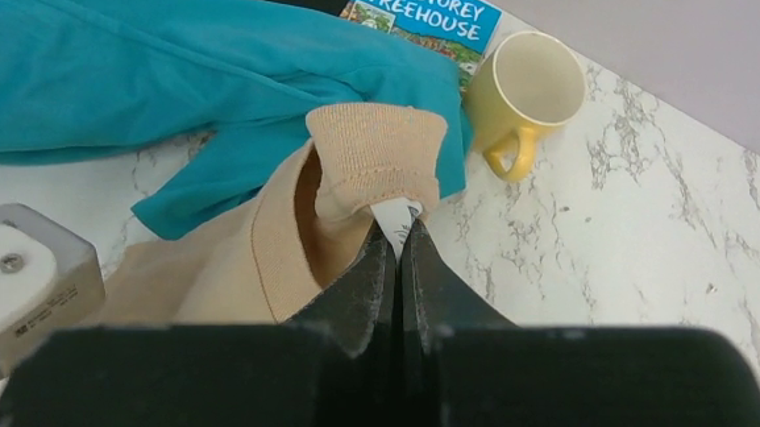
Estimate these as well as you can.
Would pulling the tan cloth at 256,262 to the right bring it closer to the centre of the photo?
Yes.
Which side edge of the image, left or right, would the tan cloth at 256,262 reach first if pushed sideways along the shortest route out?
Left.
